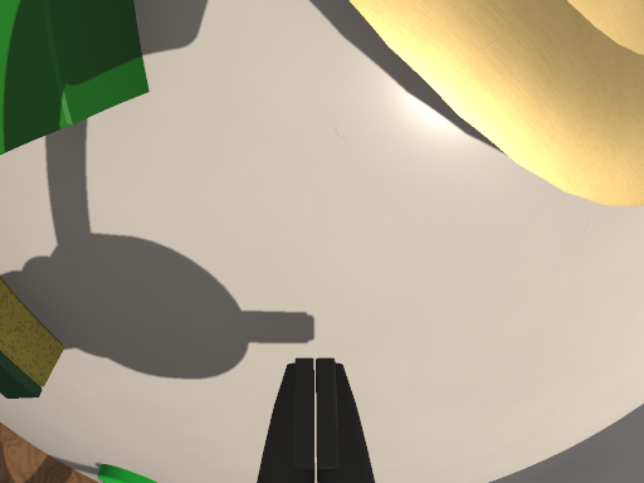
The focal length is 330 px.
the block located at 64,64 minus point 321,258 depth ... -65 mm
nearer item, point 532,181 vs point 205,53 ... point 205,53
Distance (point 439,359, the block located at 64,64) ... 165 mm
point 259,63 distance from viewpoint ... 71 mm
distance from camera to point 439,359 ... 139 mm
